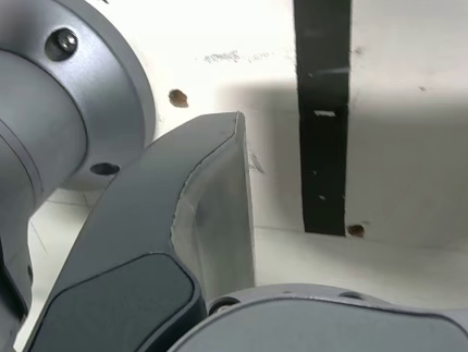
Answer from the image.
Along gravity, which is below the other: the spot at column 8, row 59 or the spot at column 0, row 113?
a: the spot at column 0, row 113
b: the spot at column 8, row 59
b

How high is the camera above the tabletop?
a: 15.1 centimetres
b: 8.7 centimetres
a

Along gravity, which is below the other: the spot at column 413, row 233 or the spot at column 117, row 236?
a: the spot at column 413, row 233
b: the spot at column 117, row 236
a

